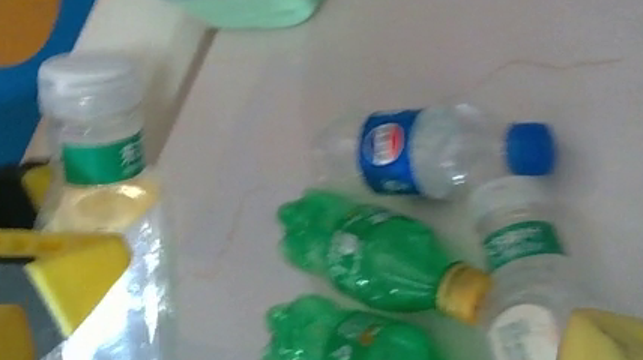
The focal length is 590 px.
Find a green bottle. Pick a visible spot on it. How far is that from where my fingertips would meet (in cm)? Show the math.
Where the fingertips would meet: at (295, 335), depth ≈ 9.4 cm
Green bottle: at (377, 255), depth ≈ 34.1 cm
Ahead = object depth - fingertip depth = 34.1 - 9.4 = 24.7 cm
Right of the fingertips ≈ 5.1 cm
Down from the fingertips ≈ 4.2 cm
Total distance = sqrt(ahead^2 + right^2 + down^2) = sqrt(24.7^2 + 5.1^2 + 4.2^2) = 25.6 cm
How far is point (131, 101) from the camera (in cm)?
23.8
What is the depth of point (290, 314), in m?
0.38
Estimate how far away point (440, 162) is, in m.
0.35
